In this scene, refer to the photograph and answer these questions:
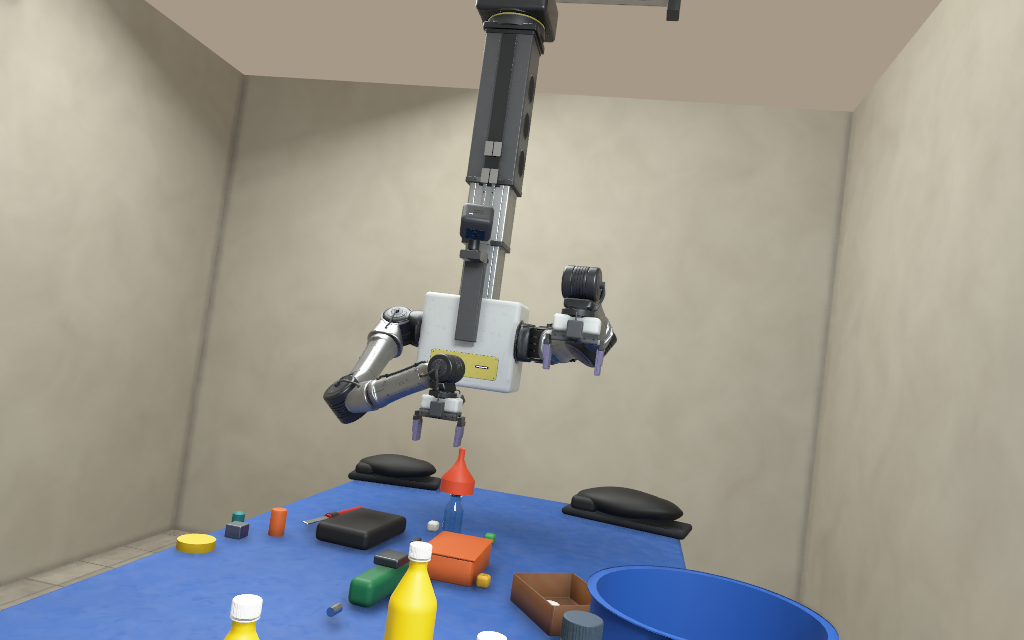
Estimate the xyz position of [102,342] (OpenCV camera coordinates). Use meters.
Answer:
(-1.957, 0.108, 3.383)

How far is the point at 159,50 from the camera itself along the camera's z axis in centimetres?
351.9

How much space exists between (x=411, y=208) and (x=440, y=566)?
2.77 metres

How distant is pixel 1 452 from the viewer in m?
2.92

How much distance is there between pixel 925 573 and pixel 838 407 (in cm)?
119.5

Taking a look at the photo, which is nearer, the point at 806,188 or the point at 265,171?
the point at 806,188

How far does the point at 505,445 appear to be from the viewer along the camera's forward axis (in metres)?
3.78

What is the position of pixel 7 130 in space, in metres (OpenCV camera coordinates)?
(-1.972, -0.741, 2.767)

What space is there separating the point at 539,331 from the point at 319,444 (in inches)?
90.92

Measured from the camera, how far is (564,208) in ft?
12.51

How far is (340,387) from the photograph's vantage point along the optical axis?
6.106 feet

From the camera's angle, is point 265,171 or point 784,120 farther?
point 265,171

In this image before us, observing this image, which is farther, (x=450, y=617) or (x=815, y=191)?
(x=815, y=191)

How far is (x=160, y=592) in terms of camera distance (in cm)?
123.2

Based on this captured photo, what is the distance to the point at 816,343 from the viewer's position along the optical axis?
11.586 ft

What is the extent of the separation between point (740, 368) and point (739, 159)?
108.0 centimetres

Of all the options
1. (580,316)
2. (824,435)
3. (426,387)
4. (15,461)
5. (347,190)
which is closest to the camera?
(580,316)

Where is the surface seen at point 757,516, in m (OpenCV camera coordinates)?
(1.221, 0.977, 3.521)

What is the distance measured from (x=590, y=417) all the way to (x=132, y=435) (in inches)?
93.54

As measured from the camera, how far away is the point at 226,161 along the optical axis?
13.649 feet

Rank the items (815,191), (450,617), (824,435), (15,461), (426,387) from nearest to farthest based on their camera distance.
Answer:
1. (450,617)
2. (426,387)
3. (15,461)
4. (824,435)
5. (815,191)

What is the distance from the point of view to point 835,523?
3014mm

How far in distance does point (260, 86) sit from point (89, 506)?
2.48 meters
